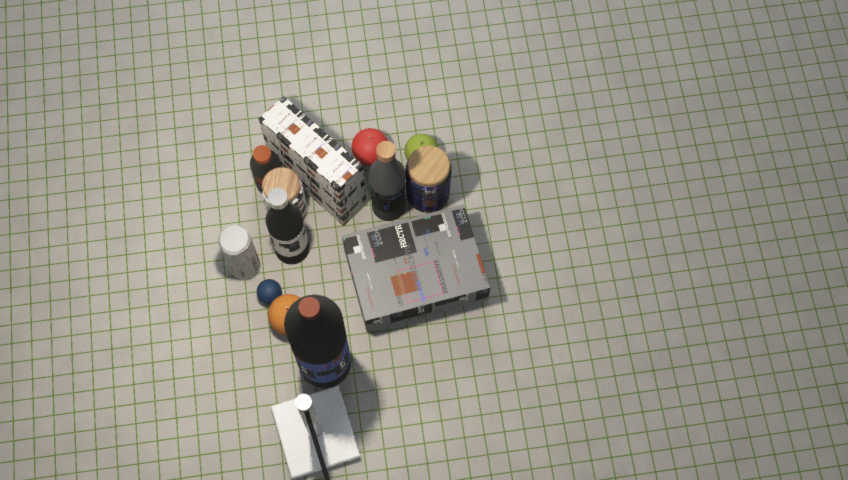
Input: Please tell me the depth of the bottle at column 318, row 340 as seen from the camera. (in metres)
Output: 1.66
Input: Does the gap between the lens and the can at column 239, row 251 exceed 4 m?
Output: Nope
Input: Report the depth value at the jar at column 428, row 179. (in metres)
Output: 1.89
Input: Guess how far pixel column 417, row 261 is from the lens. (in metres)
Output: 1.90
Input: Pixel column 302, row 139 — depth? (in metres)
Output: 1.86
